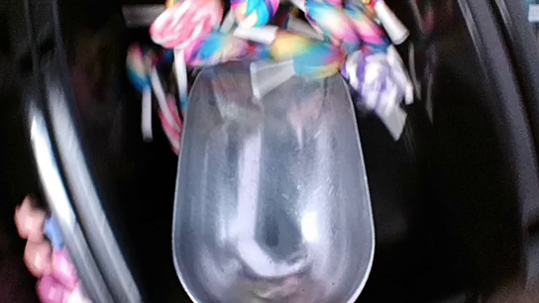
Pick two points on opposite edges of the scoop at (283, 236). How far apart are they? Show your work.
Physical size ≈ 5.8 cm
Endpoints: (173, 226), (373, 245)
Apparent size = √((373 - 173)² + (245 - 226)²) = 201 px
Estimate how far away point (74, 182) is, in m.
0.082
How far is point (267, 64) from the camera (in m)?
0.114
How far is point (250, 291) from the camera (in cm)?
9.7
